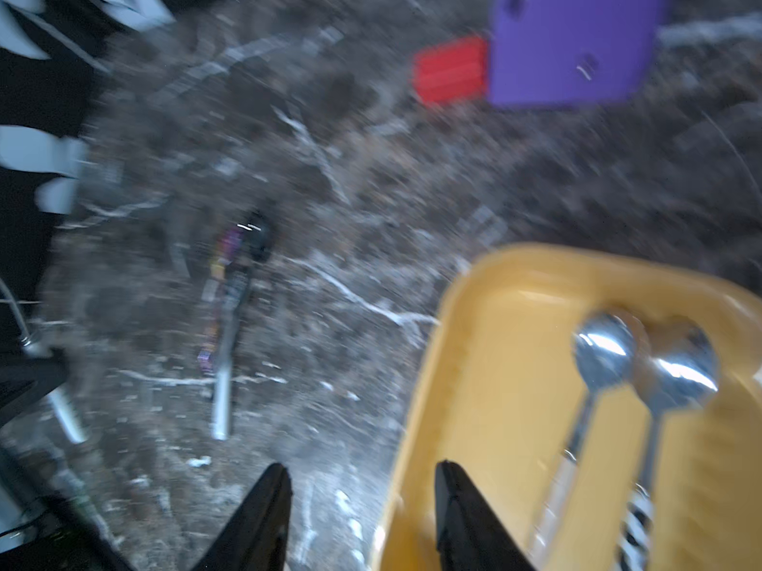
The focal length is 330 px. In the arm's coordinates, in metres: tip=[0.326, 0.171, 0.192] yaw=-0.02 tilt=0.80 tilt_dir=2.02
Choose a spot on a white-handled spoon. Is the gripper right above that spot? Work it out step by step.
White-handled spoon: at (603, 353)
Where the gripper would land: (456, 410)
Offset right in the image ~ 0.096 m
Offset up in the image ~ 0.039 m
Image right, in the arm's axes = (cos(yaw), sin(yaw)) = (cos(-0.02), sin(-0.02)) = (1.000, -0.020)
Image up, in the arm's axes = (-sin(yaw), cos(yaw)) = (0.020, 1.000)
Move = offset right * image right + offset up * image up = 0.096 * (1.000, -0.020) + 0.039 * (0.020, 1.000) = (0.097, 0.037) m
Target = tip + move = (0.326, 0.171) + (0.097, 0.037) = (0.423, 0.208) m
Distance to move = sqrt(0.097**2 + 0.037**2) = 0.104 m
Lined up (within 0.02 m)? 0.104 >= 0.02, so no
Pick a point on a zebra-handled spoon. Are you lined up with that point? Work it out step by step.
Zebra-handled spoon: at (677, 368)
Where the gripper would land: (456, 410)
Offset right in the image ~ 0.132 m
Offset up in the image ~ 0.030 m
Image right, in the arm's axes = (cos(yaw), sin(yaw)) = (cos(-0.02), sin(-0.02)) = (1.000, -0.020)
Image up, in the arm's axes = (-sin(yaw), cos(yaw)) = (0.020, 1.000)
Move = offset right * image right + offset up * image up = 0.132 * (1.000, -0.020) + 0.030 * (0.020, 1.000) = (0.133, 0.027) m
Target = tip + move = (0.326, 0.171) + (0.133, 0.027) = (0.459, 0.198) m
Distance to move = sqrt(0.133**2 + 0.027**2) = 0.136 m
Lined up (within 0.02 m)? 0.136 >= 0.02, so no
